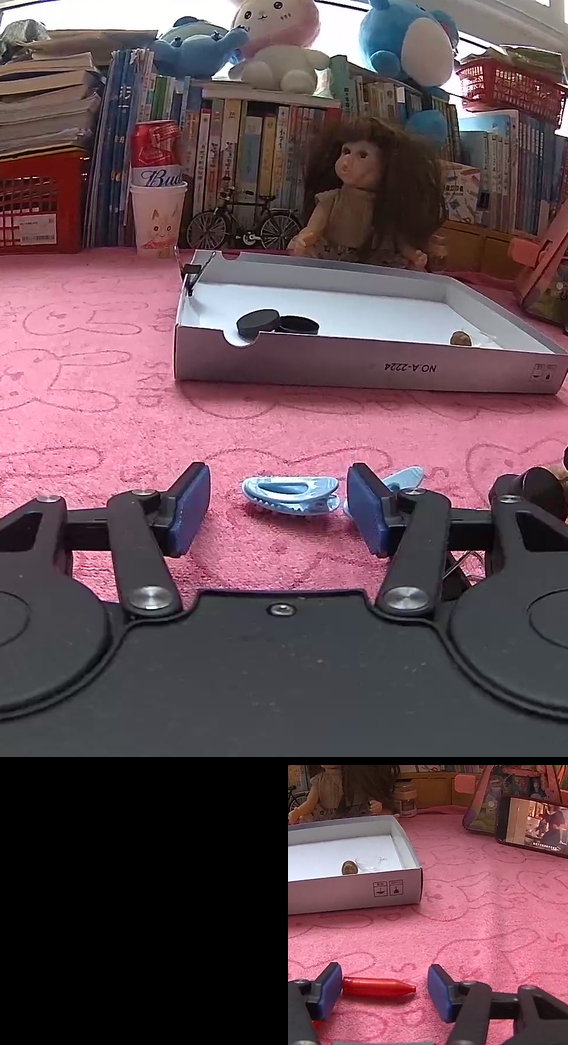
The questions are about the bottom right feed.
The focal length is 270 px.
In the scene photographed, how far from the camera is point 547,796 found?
387 mm

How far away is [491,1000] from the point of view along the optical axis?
3.52 inches

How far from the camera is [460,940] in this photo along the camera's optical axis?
0.212m

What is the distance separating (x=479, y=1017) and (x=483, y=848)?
34.4 centimetres

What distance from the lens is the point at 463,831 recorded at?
1.525ft

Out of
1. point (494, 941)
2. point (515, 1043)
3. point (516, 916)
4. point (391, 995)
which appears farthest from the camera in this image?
point (516, 916)

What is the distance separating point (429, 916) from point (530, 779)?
12.57 inches

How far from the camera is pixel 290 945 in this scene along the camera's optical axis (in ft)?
0.639

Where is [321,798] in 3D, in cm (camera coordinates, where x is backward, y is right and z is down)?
(-47.5, -20.3, -21.1)

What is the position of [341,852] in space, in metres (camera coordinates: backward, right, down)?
(-0.365, -0.120, -0.074)

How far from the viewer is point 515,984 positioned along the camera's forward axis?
6.74 inches

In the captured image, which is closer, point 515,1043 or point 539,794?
point 515,1043

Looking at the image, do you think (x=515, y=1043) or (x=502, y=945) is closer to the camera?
(x=515, y=1043)

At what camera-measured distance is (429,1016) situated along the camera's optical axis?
0.149 m

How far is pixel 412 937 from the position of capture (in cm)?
21.2

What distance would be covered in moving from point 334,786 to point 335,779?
0.015 metres

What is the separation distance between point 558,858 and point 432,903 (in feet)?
0.774

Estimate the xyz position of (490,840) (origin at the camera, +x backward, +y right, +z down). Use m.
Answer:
(-0.426, 0.103, -0.102)

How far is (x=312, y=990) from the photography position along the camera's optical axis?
0.320ft

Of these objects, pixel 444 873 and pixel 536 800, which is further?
pixel 536 800

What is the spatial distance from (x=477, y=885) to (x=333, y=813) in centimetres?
33.6

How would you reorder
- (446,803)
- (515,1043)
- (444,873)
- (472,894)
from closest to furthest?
(515,1043)
(472,894)
(444,873)
(446,803)
